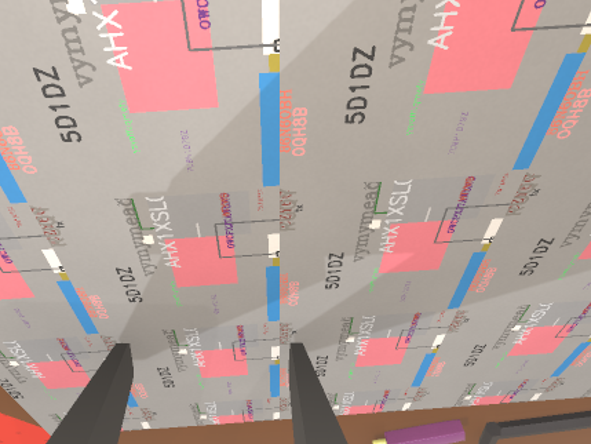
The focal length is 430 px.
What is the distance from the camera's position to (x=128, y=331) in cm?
11.9

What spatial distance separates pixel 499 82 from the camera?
0.076 meters

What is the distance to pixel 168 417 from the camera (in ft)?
0.537

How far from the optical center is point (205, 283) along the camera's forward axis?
10.7cm

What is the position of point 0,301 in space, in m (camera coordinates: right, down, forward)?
(-0.074, 0.020, 0.103)

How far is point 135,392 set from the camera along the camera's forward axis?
0.480 feet

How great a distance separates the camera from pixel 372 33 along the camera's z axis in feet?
0.217

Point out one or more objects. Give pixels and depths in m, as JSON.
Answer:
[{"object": "book", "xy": [281, 166], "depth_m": 0.083}, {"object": "plug", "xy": [422, 436], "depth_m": 0.229}, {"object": "hex key", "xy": [553, 425], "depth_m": 0.236}]

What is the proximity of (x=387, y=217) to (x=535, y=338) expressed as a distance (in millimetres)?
83

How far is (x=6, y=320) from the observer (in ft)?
0.357

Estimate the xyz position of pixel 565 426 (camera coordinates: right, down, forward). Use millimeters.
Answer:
(132, 100, 235)

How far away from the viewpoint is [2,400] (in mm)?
168
